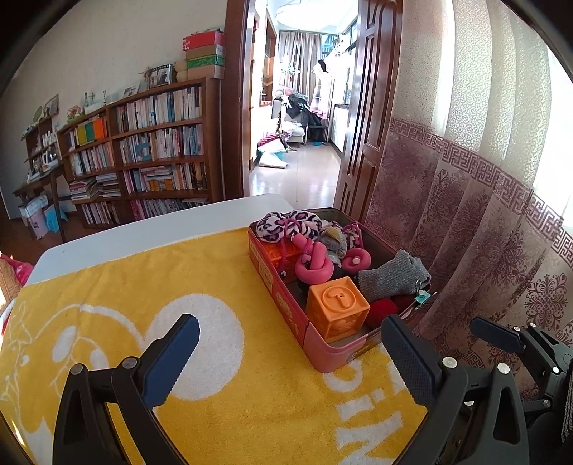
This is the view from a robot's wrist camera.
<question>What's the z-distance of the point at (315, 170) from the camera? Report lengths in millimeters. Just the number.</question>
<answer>2942</answer>
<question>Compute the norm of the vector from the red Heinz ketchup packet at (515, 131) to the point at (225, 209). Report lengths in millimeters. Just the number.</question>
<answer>not in this picture</answer>
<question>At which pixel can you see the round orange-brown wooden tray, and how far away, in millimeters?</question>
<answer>no round orange-brown wooden tray in view</answer>
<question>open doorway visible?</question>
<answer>yes</answer>
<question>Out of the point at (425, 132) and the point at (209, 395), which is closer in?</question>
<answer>point at (209, 395)</answer>
